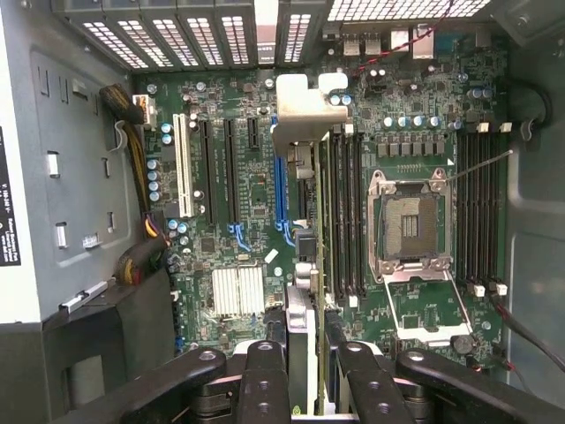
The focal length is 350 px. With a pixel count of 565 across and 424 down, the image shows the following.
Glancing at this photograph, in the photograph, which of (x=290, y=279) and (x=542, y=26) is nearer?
(x=542, y=26)

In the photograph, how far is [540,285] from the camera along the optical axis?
0.283m

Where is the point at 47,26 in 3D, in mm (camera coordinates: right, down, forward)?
(-125, -102, 184)

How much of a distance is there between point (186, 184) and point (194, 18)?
12.9 cm

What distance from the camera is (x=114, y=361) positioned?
7.62 inches

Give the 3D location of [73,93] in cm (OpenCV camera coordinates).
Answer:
(-12.5, -7.4, 20.6)

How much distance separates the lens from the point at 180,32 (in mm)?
219

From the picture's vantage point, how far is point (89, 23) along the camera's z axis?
0.199 meters

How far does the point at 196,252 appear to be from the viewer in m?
0.310

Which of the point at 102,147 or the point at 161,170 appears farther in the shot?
the point at 161,170

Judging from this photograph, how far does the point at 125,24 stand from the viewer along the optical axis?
20.3cm

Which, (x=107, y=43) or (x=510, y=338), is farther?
(x=510, y=338)

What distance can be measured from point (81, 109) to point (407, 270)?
282mm

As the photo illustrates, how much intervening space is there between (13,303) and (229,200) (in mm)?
169

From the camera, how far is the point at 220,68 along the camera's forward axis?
0.957ft

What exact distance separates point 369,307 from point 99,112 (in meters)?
0.273

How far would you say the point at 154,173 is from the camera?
0.971ft

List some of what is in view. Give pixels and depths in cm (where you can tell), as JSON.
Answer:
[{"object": "gpu", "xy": [305, 266]}, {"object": "motherboard", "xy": [239, 221], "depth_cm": 30.5}, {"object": "CPU socket", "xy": [410, 221], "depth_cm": 31.3}]
